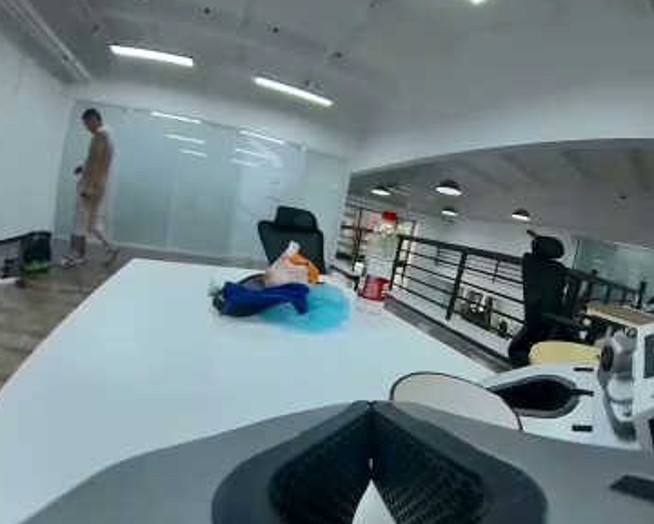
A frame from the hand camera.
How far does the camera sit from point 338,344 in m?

0.42 meters

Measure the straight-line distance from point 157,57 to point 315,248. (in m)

3.82 meters

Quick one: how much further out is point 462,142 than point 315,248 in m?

0.99 meters

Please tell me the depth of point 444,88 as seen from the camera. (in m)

3.34 meters

